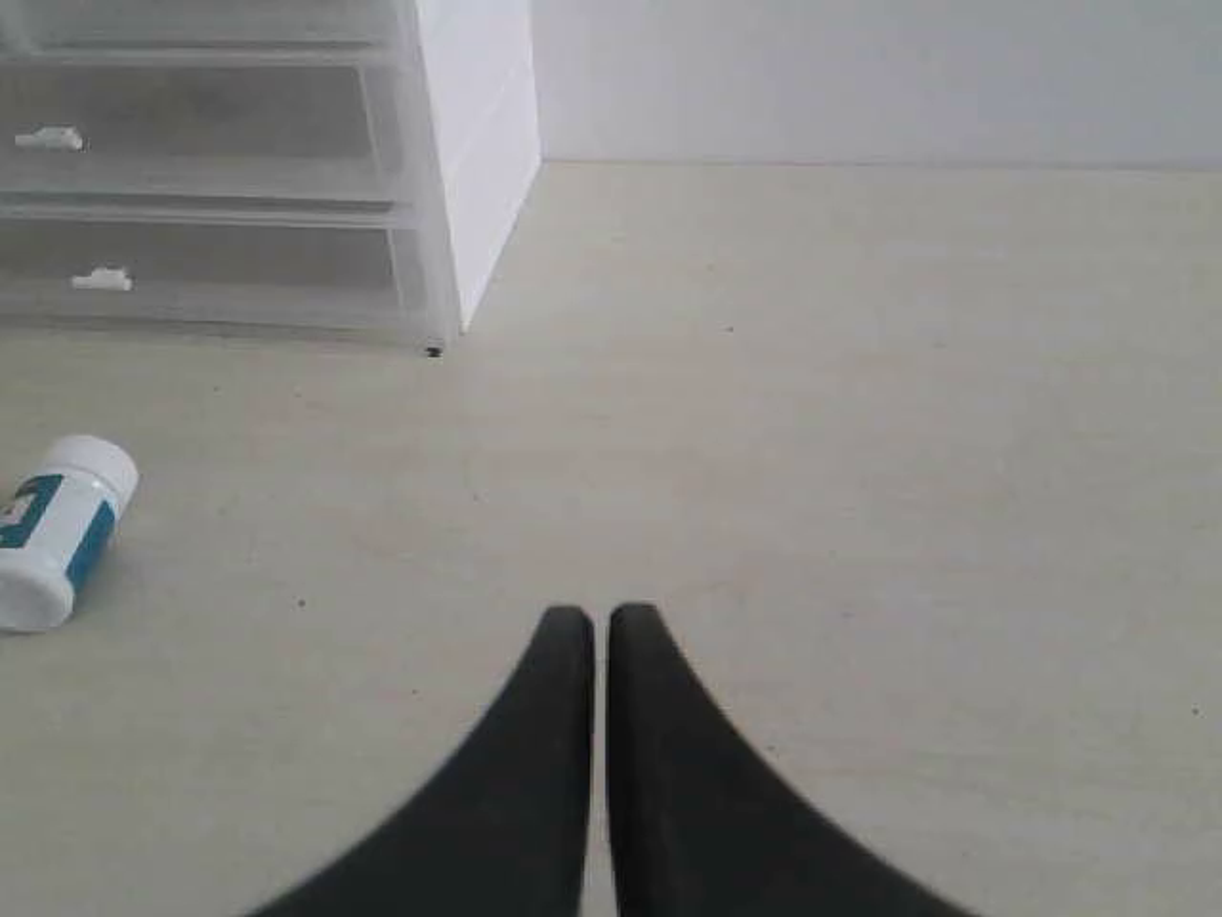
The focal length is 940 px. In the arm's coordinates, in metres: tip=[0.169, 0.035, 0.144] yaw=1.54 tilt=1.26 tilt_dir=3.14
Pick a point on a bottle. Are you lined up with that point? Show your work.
Bottle: at (60, 524)
Spot straight below the gripper: below the picture
Gap right in the picture: about -0.200 m
Gap up in the picture: about 0.167 m
Picture right, in the arm's axes = (cos(yaw), sin(yaw)) = (cos(1.54), sin(1.54)) = (0.031, 1.000)
Picture up, in the arm's axes = (-sin(yaw), cos(yaw)) = (-1.000, 0.031)
Move = gap right * picture right + gap up * picture up = -0.200 * (0.031, 1.000) + 0.167 * (-1.000, 0.031) = (-0.173, -0.195) m
Goal = tip + move = (0.169, 0.035) + (-0.173, -0.195) = (-0.004, -0.160) m
Distance to move = sqrt((-0.173)^2 + (-0.195)^2) = 0.261 m
Lined up (within 0.02 m)? 0.261 >= 0.02, so no
